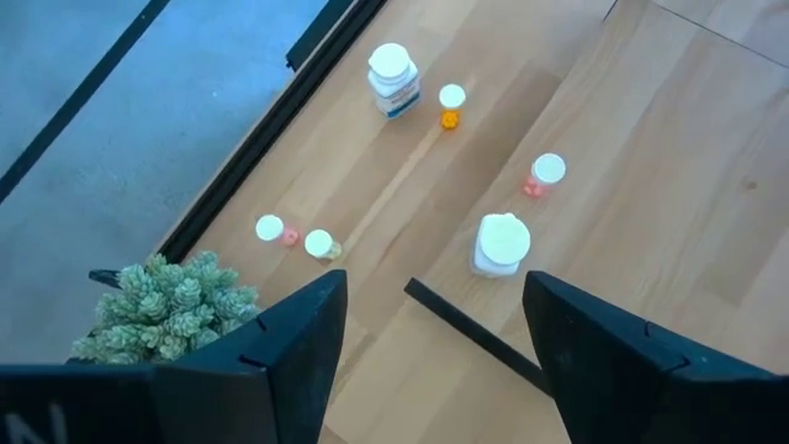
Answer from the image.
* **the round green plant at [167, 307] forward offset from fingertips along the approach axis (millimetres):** 196
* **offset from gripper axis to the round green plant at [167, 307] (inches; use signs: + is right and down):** [-8, 5]
